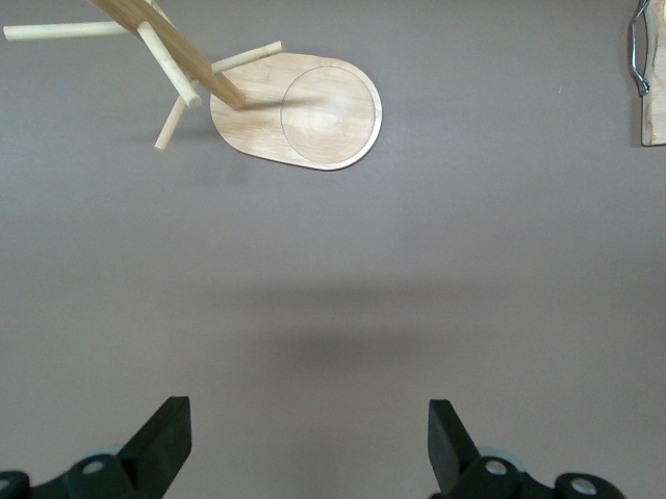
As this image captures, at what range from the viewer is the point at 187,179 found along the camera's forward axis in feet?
1.761

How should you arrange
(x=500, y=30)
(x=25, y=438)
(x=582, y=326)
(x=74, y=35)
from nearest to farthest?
(x=74, y=35) < (x=500, y=30) < (x=582, y=326) < (x=25, y=438)

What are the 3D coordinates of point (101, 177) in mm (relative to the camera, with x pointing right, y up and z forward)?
(-318, 104, 541)

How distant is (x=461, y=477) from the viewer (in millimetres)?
105

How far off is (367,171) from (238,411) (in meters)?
0.384

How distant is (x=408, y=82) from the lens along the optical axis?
50.6cm

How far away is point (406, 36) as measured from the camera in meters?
0.499

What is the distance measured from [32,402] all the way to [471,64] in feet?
2.537

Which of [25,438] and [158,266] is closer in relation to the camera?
[158,266]

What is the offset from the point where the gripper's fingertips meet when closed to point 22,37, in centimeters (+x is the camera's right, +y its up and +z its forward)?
(-21.5, 21.8, 12.4)

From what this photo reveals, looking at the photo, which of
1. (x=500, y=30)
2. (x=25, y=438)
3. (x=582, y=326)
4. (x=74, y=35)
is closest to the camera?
(x=74, y=35)

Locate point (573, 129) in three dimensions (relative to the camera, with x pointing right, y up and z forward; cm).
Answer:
(29.9, 15.7, 50.4)

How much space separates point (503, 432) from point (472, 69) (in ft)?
1.611

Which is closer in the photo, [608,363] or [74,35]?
[74,35]

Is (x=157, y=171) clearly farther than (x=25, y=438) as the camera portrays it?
No

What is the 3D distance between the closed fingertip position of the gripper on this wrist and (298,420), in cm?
44.9

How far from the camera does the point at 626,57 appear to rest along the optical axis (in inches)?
19.26

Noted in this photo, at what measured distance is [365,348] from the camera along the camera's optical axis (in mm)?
556

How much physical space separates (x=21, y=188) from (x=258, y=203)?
33.0cm

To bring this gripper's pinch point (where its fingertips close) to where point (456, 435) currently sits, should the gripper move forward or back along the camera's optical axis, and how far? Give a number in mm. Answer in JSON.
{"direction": "back", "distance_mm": 43}

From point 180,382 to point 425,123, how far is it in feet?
1.608

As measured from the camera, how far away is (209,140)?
0.528 m

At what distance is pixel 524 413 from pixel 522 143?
0.366 m

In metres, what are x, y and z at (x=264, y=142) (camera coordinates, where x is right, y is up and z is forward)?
(-0.092, 0.143, 0.518)

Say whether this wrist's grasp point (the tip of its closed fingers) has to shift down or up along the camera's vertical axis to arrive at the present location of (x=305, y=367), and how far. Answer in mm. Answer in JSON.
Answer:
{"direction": "down", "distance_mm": 97}

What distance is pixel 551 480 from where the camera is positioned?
568 millimetres

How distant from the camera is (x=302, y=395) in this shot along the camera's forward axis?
1.868 ft
